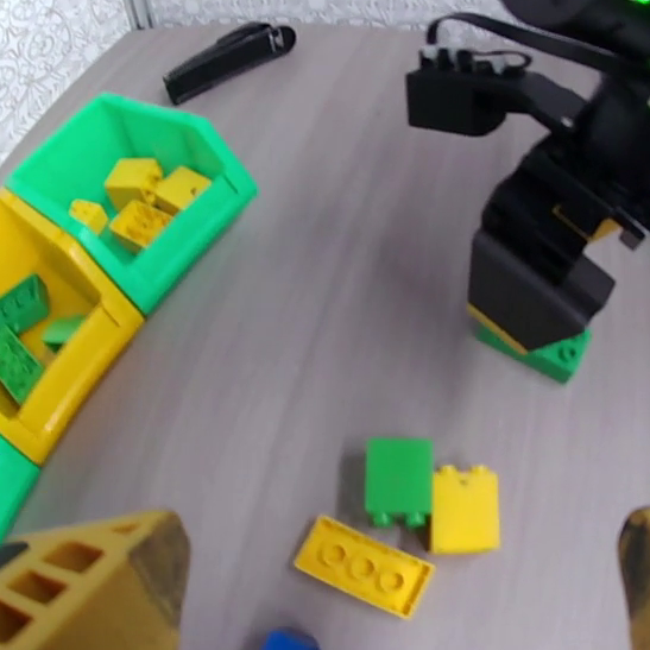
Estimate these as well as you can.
Prompt: If my eyes are on the small green brick @ (19, 371) and I'm where the camera is, should I glance right or left to spot the yellow lego @ (365, 568)?
Response: right

Prompt: Treated as a south-up map, would the small green brick @ (19, 371) lie to the south of the yellow lego @ (365, 568)?
Response: yes

Prompt: If you packed items into a bag while scanning the picture left to right, would the yellow lego @ (365, 568) go in after the small green brick @ (19, 371)?
Response: yes

Prompt: Drag the yellow bin @ (8, 243) horizontally toward the nearest side edge of the frame. Which of its sides is at the back, left or right?
Response: right

